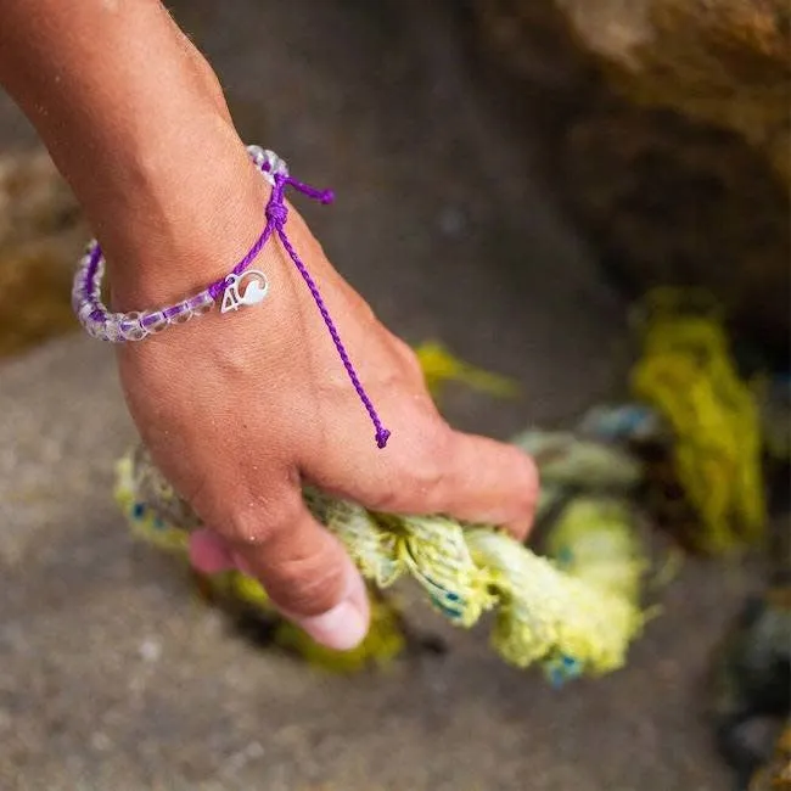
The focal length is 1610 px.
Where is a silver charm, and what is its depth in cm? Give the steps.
Position in the image: (246, 292)
Endpoints: (220, 306), (265, 276)
Size in pixels = sqrt((265 - 220)^2 + (306 - 276)^2) = 54 px
Physical size ≈ 1.4 cm
Depth = focal length * physical size / size in pixels = 1610 * 1.4 / 54 = 41.7 cm
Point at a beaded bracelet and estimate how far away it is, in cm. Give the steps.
Position in the image: (225, 287)
Endpoints: (72, 299), (308, 273)
Size in pixels = sqrt((308 - 72)^2 + (299 - 273)^2) = 237 px
Physical size ≈ 6.5 cm
Depth = focal length * physical size / size in pixels = 1610 * 6.5 / 237 = 44.2 cm
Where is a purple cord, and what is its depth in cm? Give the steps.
Position in the image: (279, 225)
Endpoints: (274, 177), (381, 447)
Size in pixels = sqrt((381 - 274)^2 + (447 - 177)^2) = 290 px
Physical size ≈ 8.0 cm
Depth = focal length * physical size / size in pixels = 1610 * 8.0 / 290 = 44.4 cm
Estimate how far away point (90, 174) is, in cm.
41.0
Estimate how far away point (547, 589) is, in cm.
51.7
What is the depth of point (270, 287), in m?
0.44
